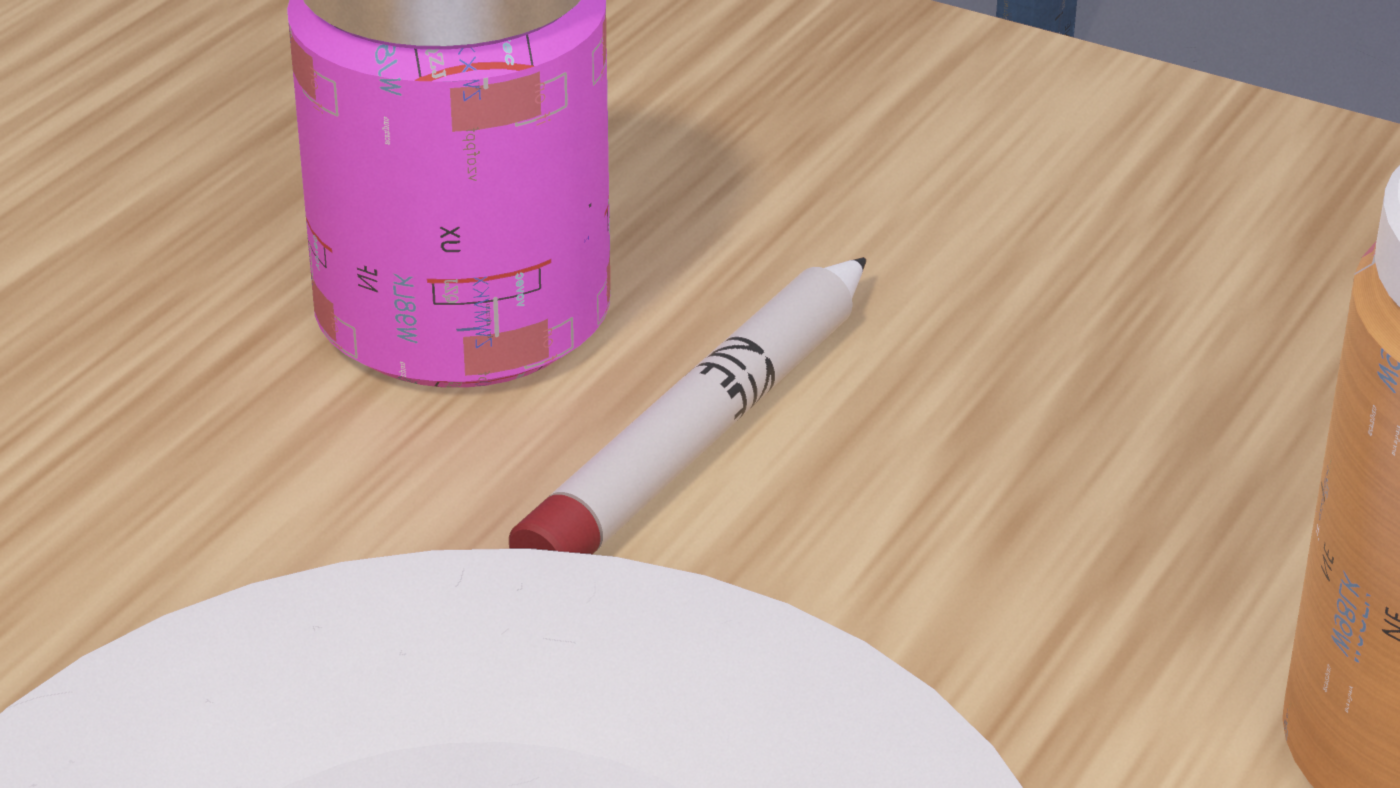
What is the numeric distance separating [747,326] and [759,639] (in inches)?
4.26

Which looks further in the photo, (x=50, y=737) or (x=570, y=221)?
(x=570, y=221)

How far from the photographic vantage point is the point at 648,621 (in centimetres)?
56.4

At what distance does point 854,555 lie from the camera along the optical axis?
1.976ft

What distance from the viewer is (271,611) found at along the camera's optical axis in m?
0.565

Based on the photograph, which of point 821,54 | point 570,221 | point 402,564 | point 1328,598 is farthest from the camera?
point 821,54

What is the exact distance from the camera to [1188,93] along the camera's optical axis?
765 mm

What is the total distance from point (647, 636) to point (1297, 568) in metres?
0.142

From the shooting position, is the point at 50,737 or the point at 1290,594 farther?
the point at 1290,594

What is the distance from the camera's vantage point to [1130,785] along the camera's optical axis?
54.5cm

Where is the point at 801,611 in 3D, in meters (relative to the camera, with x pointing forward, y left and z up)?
(0.564, -0.020, -0.043)

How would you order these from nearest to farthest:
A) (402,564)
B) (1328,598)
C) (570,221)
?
(1328,598), (402,564), (570,221)

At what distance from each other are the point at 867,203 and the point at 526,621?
0.195m

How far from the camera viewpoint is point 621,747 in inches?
21.48

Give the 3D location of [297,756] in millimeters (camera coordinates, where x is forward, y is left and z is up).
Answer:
(542, 77, -69)

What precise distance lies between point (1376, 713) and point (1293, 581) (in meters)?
0.085

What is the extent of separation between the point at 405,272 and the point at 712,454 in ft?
0.260

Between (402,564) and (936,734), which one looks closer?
(936,734)

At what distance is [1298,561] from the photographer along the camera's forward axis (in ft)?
1.973

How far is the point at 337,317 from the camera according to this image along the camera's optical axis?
2.126ft

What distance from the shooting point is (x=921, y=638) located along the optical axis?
1.904ft

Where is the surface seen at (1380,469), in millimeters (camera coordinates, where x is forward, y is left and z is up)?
(490, -117, -13)

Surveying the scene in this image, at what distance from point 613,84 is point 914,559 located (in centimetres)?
21.6
